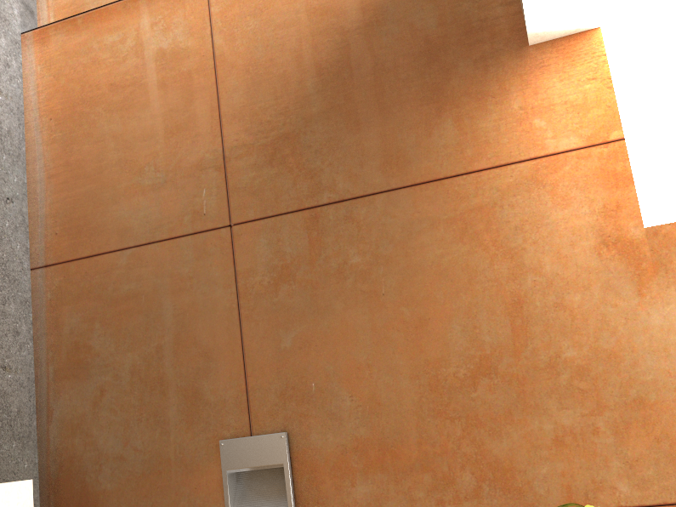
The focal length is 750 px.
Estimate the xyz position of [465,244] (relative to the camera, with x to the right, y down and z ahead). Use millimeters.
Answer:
(369, -25, 2199)

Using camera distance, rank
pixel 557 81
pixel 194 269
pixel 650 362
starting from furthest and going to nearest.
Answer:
pixel 194 269
pixel 557 81
pixel 650 362

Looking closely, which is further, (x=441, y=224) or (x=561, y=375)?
(x=441, y=224)

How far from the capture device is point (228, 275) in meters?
2.41

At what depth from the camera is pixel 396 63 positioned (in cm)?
237

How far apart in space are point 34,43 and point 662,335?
7.86ft

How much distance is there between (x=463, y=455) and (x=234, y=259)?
0.93m

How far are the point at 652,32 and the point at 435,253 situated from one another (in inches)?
36.2

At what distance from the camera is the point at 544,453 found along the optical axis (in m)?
2.03

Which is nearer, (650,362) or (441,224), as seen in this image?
(650,362)

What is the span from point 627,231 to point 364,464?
0.98 meters

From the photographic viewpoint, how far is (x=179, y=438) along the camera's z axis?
92.8 inches

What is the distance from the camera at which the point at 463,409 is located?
2113 mm

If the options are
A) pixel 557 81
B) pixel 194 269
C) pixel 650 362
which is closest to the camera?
pixel 650 362

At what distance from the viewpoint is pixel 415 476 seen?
83.3 inches

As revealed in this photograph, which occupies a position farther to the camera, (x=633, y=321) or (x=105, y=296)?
(x=105, y=296)

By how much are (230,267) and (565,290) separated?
1.03 metres

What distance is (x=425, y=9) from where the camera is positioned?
2.38 meters

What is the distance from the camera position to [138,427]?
7.90ft

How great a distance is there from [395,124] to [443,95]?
0.17 metres

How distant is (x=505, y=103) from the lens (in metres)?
2.25

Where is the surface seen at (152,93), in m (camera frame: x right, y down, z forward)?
(-0.65, -0.56, 2.64)

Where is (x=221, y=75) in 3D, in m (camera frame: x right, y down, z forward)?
(-0.40, -0.60, 2.56)
